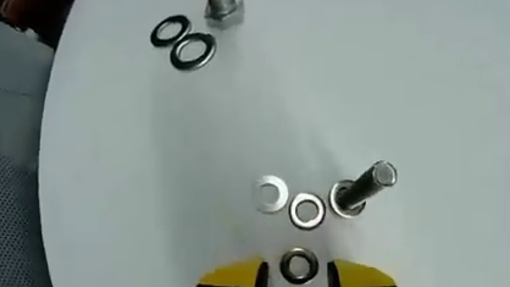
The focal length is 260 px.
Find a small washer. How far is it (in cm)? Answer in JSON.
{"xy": [305, 198], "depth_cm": 13.6}
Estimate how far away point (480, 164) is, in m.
0.139
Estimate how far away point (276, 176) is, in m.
0.141
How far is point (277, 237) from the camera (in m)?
0.130
